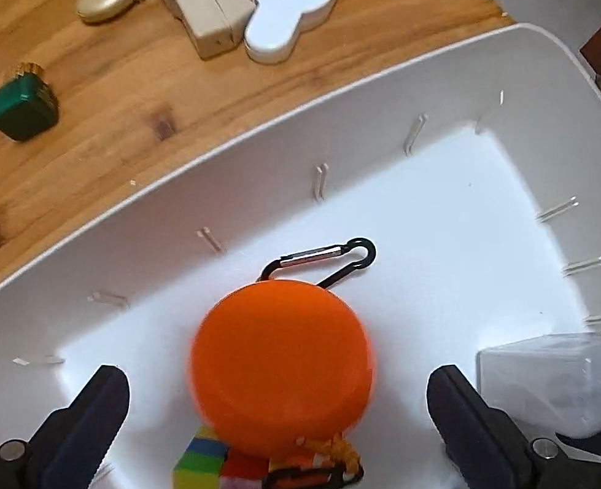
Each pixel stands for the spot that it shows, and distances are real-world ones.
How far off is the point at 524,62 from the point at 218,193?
0.158 m

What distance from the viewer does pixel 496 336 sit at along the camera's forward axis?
0.184 meters

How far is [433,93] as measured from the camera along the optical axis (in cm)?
14.9

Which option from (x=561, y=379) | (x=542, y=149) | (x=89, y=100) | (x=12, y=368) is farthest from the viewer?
(x=89, y=100)

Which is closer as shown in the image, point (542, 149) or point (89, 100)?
point (542, 149)

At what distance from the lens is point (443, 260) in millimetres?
191

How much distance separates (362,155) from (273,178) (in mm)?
51

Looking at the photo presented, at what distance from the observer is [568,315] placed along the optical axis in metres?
0.187

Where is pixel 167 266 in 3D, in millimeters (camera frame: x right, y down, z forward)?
(-62, 10, 167)

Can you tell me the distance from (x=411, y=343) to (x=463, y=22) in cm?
23.3

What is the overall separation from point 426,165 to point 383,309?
0.084m

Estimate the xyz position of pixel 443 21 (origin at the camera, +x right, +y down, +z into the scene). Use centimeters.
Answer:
(10.8, -16.5, 22.9)

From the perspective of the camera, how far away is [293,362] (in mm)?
137

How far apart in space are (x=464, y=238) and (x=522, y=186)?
0.056 meters

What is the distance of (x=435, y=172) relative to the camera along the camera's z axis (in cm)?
20.1

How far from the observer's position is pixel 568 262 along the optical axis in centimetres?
18.8

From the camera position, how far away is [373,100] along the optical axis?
0.130m

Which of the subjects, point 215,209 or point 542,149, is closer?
point 215,209

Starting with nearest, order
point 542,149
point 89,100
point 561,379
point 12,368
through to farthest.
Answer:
1. point 561,379
2. point 12,368
3. point 542,149
4. point 89,100

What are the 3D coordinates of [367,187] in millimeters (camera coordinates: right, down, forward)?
(36, -31, 197)

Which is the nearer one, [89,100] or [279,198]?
[279,198]

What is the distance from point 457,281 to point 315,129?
11.6 centimetres

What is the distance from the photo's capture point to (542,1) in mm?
1084
